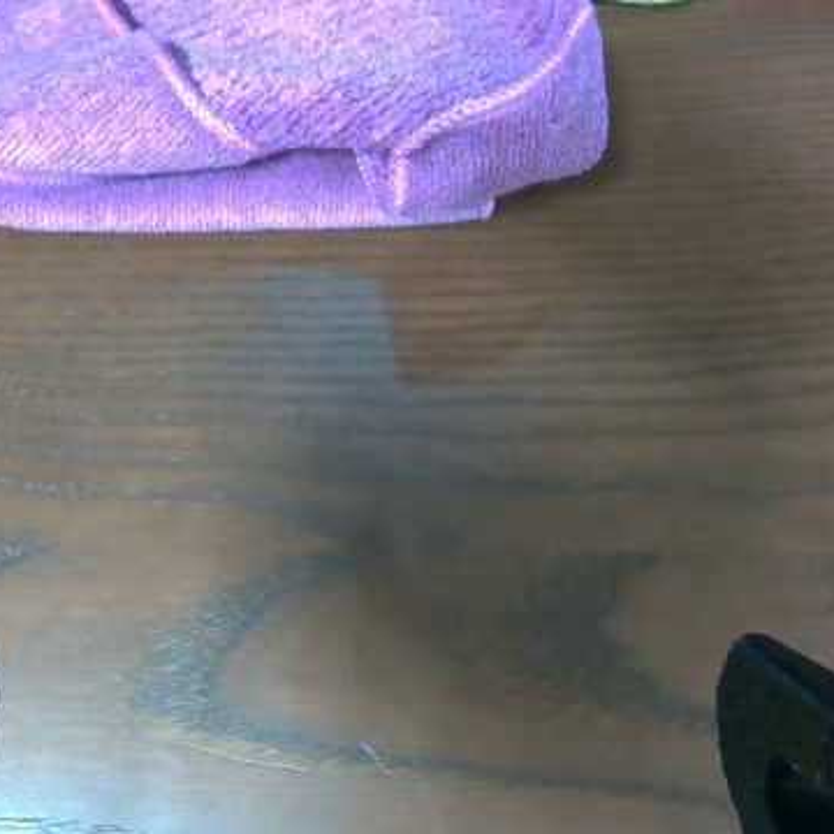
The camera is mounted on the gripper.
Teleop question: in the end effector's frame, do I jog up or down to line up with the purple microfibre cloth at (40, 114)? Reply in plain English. It's up in the gripper's frame.
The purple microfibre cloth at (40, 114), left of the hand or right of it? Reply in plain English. Left.
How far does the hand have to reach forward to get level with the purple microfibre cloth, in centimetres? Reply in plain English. I'd say 13.4 cm.
